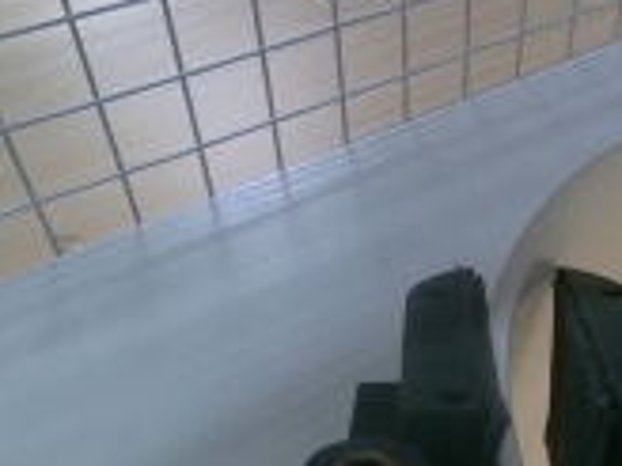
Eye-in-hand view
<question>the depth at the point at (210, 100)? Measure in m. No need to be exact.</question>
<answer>Estimated at 0.34 meters.</answer>
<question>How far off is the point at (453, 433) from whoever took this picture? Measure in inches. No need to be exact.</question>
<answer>I'd estimate 3 inches.</answer>
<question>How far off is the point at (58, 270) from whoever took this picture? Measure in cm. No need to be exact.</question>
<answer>26 centimeters.</answer>
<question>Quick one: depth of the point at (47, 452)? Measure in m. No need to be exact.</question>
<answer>It's roughly 0.21 meters from the lens.</answer>
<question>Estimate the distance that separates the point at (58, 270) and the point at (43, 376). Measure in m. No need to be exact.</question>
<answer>Just about 0.04 meters.</answer>
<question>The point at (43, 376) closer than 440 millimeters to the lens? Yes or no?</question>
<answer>yes</answer>
